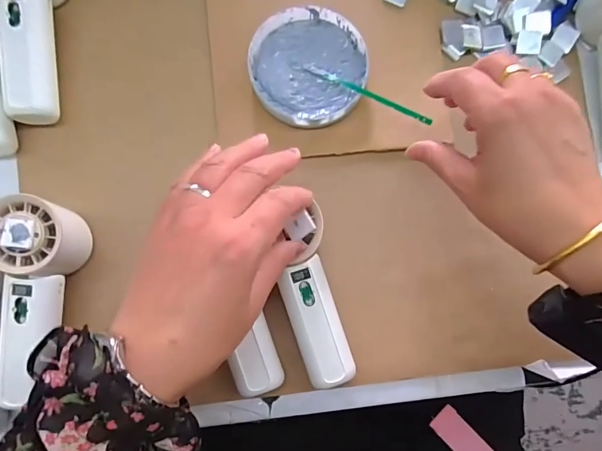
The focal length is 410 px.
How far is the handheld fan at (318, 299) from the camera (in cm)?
31.6
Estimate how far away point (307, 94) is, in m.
0.348
